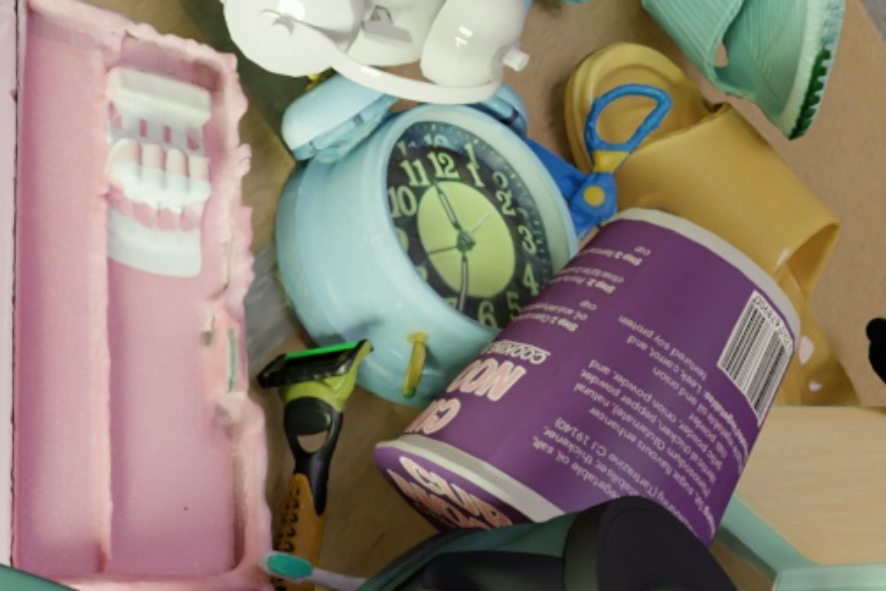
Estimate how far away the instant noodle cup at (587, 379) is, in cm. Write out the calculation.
Endpoints: (436, 524), (726, 242)
Real size ~ 14.4 cm
Size in pixels = sqrt((726 - 436)**2 + (524 - 242)**2) = 405 px
Focal length ~ 1610 px
Distance from the camera = focal length * real size / size in pixels = 1610 * 14.4 / 405 = 57.2 cm
